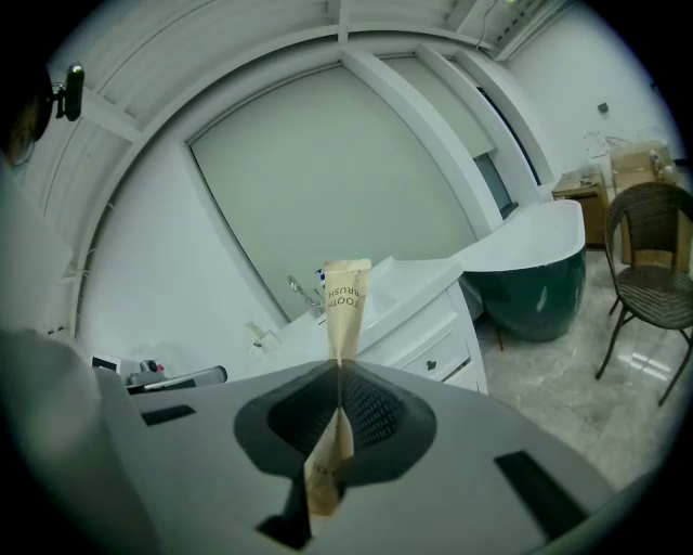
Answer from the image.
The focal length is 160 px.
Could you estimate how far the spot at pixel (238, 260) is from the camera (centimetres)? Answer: 88.3 cm
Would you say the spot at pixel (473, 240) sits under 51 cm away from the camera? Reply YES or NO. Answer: NO
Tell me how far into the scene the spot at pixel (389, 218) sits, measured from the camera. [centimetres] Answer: 102.2 cm
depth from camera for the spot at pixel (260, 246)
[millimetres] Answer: 980 mm
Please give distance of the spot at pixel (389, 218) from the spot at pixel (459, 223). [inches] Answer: 23.1 in
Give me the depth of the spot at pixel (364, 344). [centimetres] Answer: 41.1 cm
